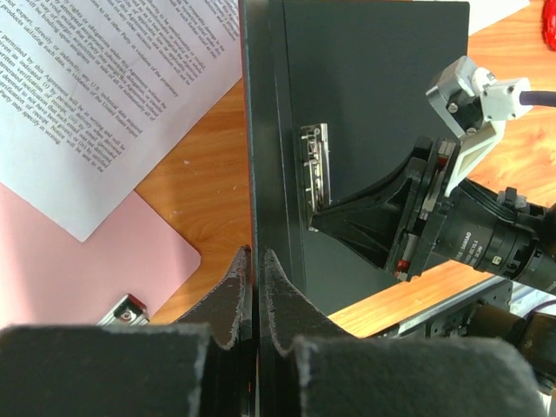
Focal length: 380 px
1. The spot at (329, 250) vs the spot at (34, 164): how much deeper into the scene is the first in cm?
15.6
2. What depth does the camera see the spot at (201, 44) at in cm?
27.6
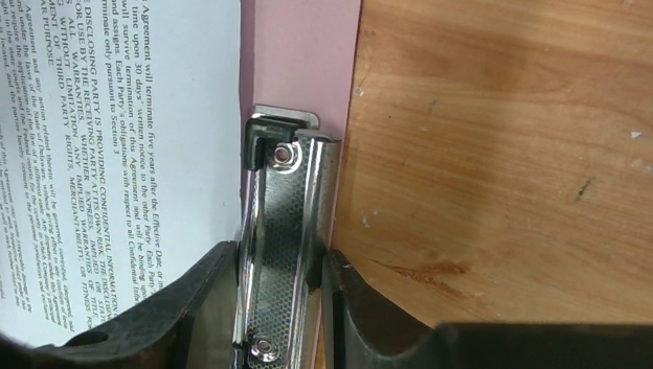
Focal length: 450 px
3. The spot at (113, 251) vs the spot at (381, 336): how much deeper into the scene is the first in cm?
11.0
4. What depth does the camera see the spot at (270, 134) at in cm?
13.6
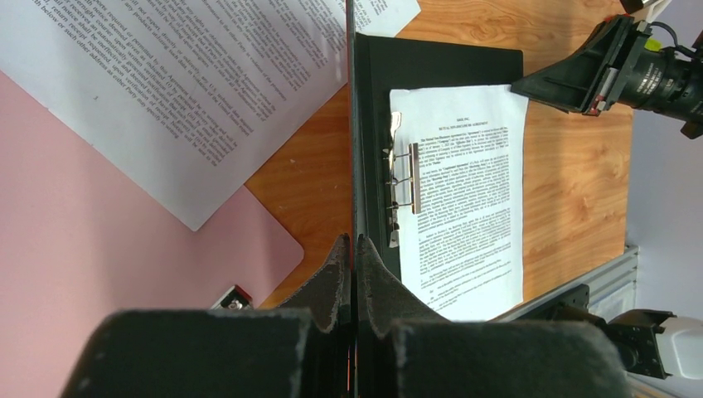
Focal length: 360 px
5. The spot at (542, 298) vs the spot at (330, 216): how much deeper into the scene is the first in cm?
21.2
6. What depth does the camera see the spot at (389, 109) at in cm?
34.6
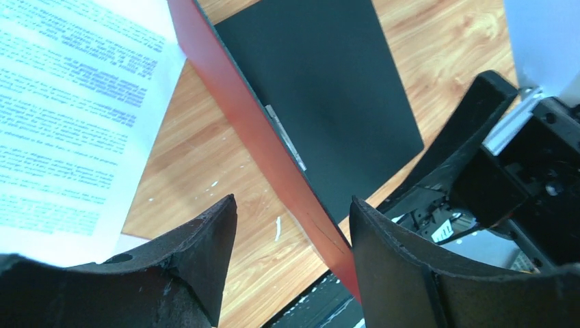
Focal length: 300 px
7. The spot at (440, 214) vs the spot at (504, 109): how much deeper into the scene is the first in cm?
38.3
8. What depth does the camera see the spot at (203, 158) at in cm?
33.8
